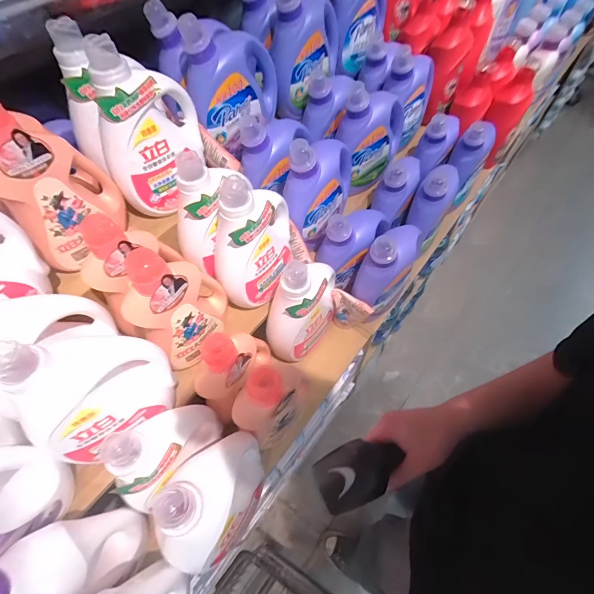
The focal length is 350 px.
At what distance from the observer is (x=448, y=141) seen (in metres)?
1.090

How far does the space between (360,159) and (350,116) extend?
116 millimetres

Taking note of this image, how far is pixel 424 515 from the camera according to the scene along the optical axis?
53.4 cm

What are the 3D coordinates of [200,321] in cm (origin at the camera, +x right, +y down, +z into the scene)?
(-18.5, 4.7, 67.0)

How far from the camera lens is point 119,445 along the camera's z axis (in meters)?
0.494

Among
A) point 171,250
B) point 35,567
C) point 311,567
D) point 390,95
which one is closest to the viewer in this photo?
point 35,567

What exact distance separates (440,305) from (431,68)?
1311 mm

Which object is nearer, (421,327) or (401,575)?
(401,575)

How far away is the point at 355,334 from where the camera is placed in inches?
37.30

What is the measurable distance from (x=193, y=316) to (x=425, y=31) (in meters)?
1.417

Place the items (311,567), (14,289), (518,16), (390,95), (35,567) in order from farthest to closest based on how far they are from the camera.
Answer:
(518,16), (311,567), (390,95), (14,289), (35,567)

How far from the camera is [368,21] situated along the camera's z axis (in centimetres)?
108.9

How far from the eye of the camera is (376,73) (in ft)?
3.523

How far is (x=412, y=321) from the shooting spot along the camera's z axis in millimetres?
2049

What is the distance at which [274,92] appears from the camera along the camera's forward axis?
0.882 meters

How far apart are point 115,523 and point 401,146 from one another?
123.0cm

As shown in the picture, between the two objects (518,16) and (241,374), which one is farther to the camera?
(518,16)

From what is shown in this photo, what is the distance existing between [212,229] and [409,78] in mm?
768

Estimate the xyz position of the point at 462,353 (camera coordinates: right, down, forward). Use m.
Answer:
(1.020, 0.347, 2.142)

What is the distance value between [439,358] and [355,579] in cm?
126.3

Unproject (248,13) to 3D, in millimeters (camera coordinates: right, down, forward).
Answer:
(-123, -714, 878)

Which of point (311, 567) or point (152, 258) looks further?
point (311, 567)

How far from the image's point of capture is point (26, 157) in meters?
0.533
